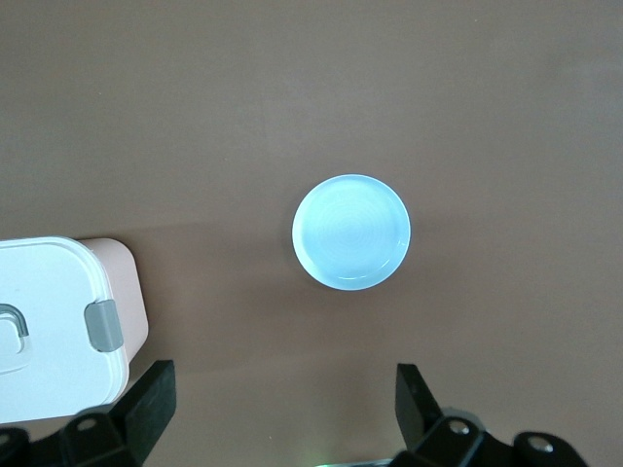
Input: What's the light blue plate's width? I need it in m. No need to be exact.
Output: Roughly 0.18 m.
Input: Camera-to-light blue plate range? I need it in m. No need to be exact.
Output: 0.60 m or so.
